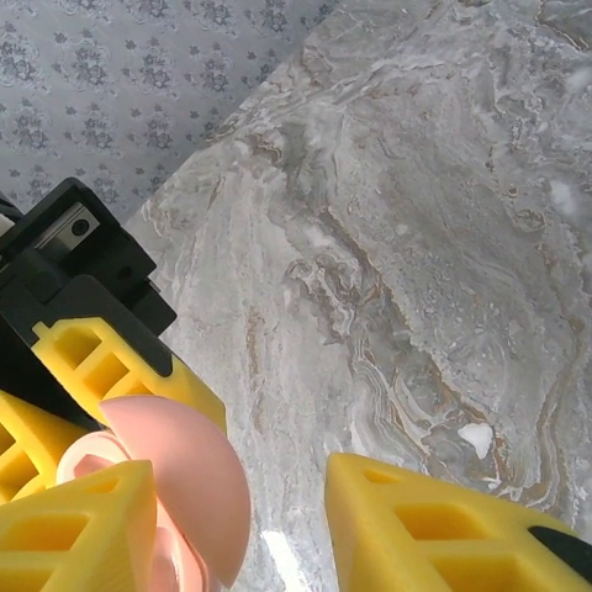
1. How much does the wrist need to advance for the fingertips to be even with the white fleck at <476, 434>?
The white fleck at <476, 434> is 163 mm ahead.
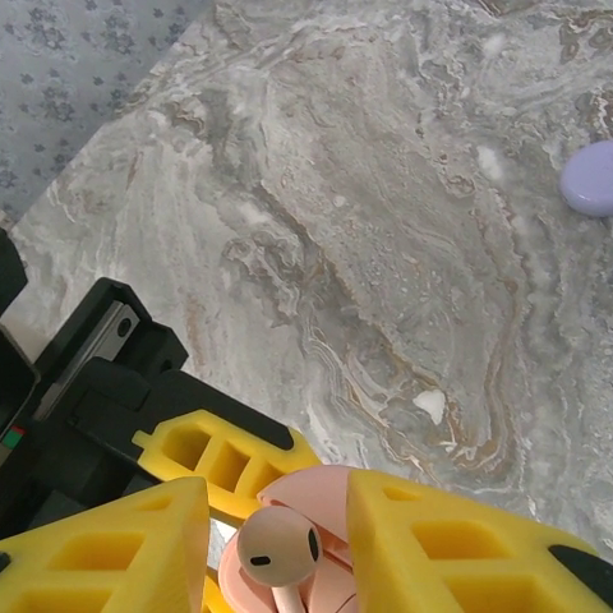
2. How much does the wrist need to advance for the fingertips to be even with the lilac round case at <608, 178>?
The lilac round case at <608, 178> is 231 mm ahead.
